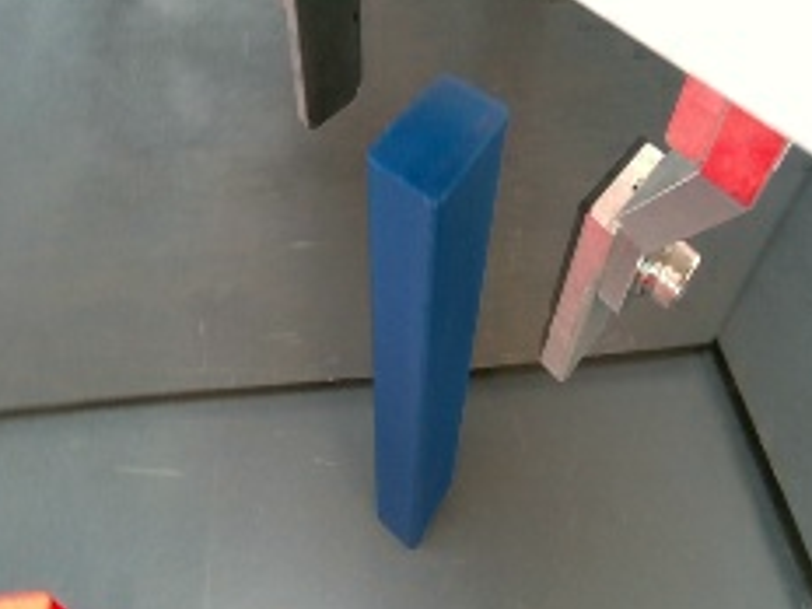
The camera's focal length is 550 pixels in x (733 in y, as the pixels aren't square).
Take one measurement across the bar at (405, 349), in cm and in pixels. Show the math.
Real size ≈ 14.2 cm
Edges: (381, 514), (446, 82)
Size in pixels = √((446 − 381)² + (514 − 82)²) = 437 px
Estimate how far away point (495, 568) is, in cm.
23.2
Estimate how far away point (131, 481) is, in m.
0.248
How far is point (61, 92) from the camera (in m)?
0.239
